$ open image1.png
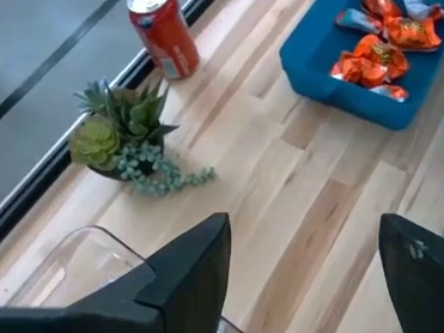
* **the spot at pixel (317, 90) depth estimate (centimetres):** 48.9
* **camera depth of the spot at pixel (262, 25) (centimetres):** 60.7
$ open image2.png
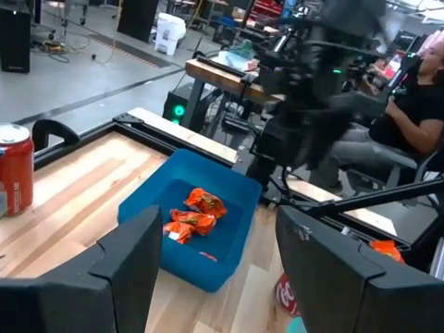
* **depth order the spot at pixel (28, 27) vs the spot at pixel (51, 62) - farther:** spot at pixel (51, 62)
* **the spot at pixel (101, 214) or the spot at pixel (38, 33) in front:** spot at pixel (101, 214)
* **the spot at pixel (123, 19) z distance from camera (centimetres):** 526.9
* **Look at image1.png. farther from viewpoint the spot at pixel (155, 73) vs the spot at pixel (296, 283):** spot at pixel (155, 73)
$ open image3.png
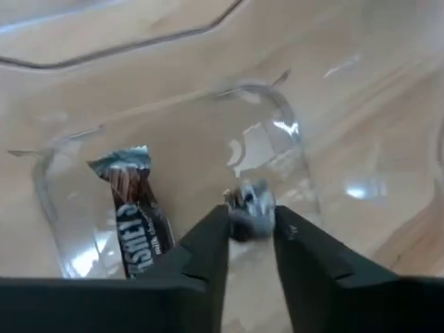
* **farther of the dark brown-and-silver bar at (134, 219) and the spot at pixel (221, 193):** spot at pixel (221, 193)
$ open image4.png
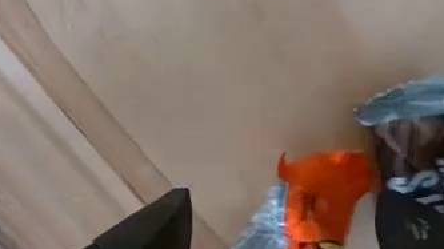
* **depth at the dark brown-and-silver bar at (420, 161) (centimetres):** 12.3
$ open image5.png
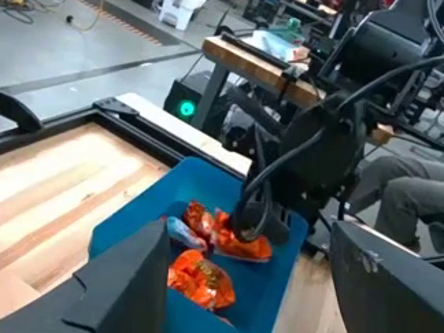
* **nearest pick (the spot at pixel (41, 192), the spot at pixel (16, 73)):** spot at pixel (41, 192)
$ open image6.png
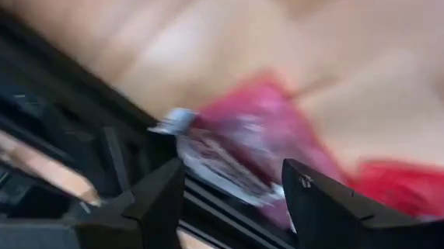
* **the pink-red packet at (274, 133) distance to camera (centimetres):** 12.5
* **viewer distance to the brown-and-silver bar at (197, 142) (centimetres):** 12.9
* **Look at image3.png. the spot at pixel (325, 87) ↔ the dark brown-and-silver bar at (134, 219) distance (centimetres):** 12.9
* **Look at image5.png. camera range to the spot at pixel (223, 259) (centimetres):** 55.8
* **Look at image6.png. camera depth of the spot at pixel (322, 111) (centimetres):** 11.0
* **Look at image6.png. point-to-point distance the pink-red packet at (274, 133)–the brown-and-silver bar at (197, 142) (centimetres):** 3.9
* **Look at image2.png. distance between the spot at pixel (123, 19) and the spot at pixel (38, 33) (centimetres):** 201.1
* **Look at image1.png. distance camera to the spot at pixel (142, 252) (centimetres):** 47.5
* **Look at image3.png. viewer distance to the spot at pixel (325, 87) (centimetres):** 17.4
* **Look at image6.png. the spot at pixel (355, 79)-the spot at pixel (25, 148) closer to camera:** spot at pixel (355, 79)
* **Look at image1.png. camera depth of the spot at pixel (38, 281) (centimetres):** 49.0
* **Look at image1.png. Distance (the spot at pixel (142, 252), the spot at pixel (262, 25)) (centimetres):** 38.2
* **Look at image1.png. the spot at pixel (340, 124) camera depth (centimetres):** 49.2
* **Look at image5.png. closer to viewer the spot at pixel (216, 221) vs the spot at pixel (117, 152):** spot at pixel (216, 221)
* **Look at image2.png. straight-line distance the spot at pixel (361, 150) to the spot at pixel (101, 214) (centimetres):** 171.6
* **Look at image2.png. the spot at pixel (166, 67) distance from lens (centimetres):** 475.5
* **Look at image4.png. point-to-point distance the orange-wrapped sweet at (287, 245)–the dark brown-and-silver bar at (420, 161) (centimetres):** 4.6
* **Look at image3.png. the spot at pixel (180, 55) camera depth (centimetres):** 16.2
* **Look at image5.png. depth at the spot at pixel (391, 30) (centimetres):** 40.7
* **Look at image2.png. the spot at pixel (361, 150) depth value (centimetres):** 184.9
